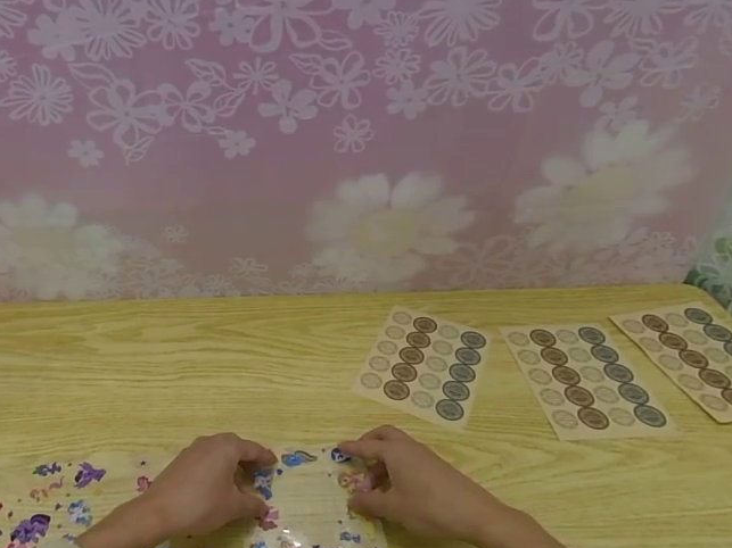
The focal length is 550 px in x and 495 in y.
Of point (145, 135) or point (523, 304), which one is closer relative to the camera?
point (145, 135)

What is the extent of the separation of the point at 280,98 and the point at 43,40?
0.702 ft

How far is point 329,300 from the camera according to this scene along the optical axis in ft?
2.291

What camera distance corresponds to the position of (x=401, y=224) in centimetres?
63.2

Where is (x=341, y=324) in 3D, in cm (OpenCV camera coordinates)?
(-3.1, 6.7, 67.2)

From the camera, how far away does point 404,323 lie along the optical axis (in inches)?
26.82

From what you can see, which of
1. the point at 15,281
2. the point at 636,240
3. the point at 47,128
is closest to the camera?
the point at 47,128

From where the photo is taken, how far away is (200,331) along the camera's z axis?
2.095 feet

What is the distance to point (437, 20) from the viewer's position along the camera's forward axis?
0.473m

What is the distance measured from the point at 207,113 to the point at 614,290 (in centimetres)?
55.6

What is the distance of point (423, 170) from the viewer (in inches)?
22.84

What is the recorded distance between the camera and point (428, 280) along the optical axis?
2.345 feet

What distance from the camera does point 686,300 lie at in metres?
0.763

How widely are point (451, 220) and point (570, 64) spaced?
0.652 ft

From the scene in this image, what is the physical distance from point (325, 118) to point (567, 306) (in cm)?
40.7

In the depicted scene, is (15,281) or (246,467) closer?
(246,467)

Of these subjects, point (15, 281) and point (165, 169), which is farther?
point (15, 281)

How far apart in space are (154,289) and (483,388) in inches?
15.65

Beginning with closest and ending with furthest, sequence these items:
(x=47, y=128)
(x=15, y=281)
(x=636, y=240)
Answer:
(x=47, y=128)
(x=15, y=281)
(x=636, y=240)

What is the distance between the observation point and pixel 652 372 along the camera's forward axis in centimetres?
66.8

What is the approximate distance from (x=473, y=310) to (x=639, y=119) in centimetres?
27.7

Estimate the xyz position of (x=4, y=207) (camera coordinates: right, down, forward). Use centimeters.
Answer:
(-39.1, -7.9, 52.5)

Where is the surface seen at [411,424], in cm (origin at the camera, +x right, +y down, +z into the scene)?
(4.1, 16.4, 57.8)
